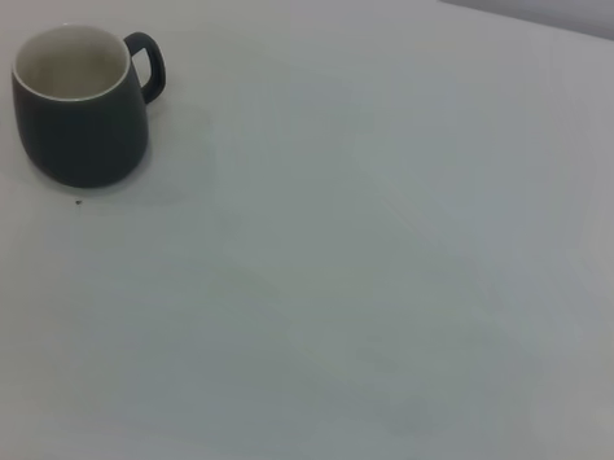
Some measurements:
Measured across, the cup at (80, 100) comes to four inches.
